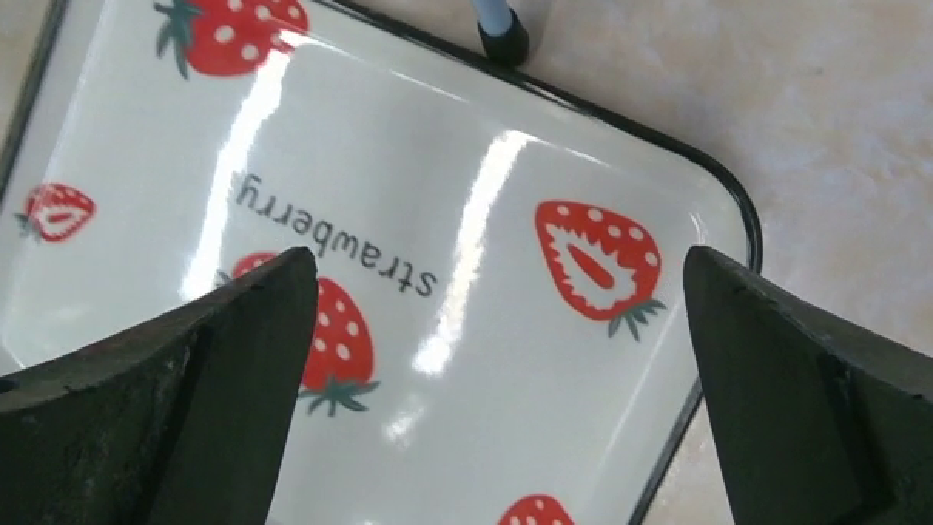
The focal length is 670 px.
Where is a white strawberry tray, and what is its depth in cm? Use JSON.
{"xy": [245, 124], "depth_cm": 32.2}
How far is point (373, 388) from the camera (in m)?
0.31
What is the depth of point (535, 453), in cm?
29.8
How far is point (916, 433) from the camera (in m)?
0.07
